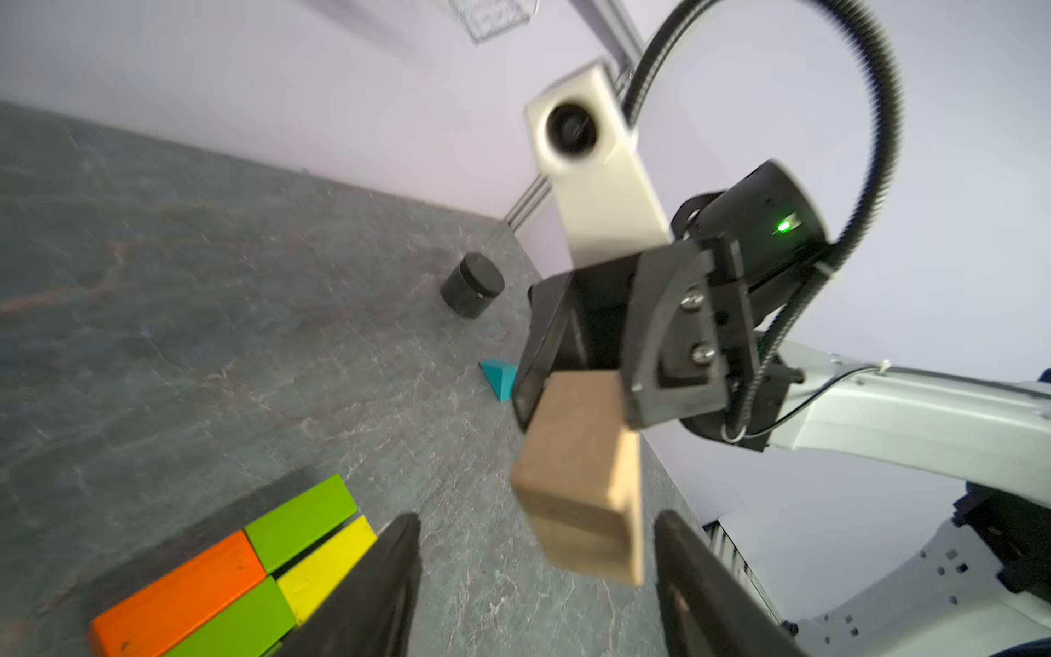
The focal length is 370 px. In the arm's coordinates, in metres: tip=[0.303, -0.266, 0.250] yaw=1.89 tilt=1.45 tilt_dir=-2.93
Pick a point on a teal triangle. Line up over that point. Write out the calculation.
Teal triangle: pixel (500, 378)
Where the gripper would land: (530, 532)
Offset right in the image: about 0.122 m (as if seen from straight overhead; perspective puts the point's pixel left of the landing spot)
Offset up in the image: about 0.295 m
Image right, in the arm's axes = (cos(yaw), sin(yaw)) = (cos(1.89), sin(1.89)) = (-0.314, 0.949)
Image up, in the arm's axes = (-sin(yaw), cos(yaw)) = (-0.949, -0.314)
Move = offset right * image right + offset up * image up = 0.122 * (-0.314, 0.949) + 0.295 * (-0.949, -0.314) = (-0.318, 0.023) m
New position = tip + move = (0.303, -0.266) + (-0.318, 0.023) = (-0.015, -0.243) m
Length of the move = sqrt((-0.318)^2 + 0.023^2) = 0.319 m
Already lined up (within 0.02 m)? 0.319 >= 0.02, so no
